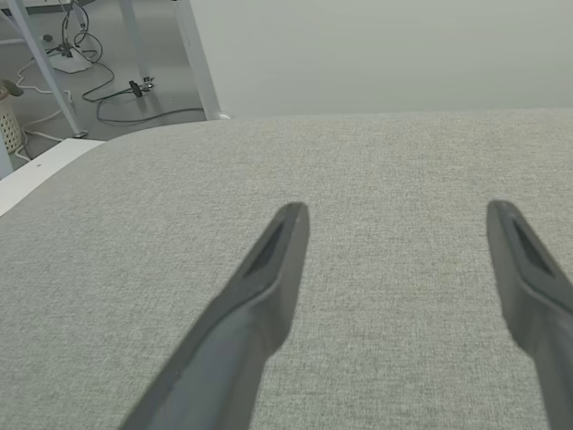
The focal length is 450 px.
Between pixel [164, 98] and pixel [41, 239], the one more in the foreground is pixel [41, 239].
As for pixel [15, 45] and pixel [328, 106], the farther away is pixel [15, 45].
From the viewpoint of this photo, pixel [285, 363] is 0.225 metres away.
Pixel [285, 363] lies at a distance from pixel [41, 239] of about 0.226 metres.
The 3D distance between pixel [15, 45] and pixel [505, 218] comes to 2.808 metres.
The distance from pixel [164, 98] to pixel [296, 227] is 1.549 metres.
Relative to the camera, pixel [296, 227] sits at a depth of 0.096 metres.
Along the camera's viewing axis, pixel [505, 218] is 0.091 metres out.
